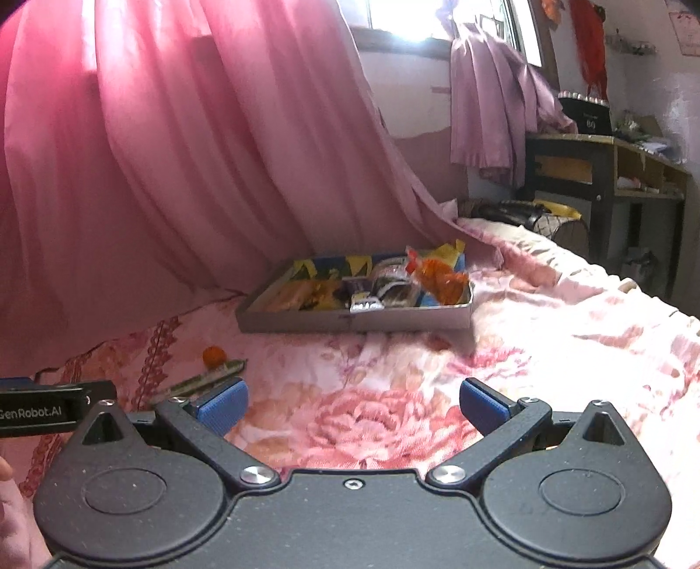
The scene depth at the point at (139,240) is 58.9 centimetres.
Of the two, the point at (218,223) and the point at (567,343), the farther is the point at (218,223).
Looking through the camera, the point at (99,254) is about 53.8 centimetres away.
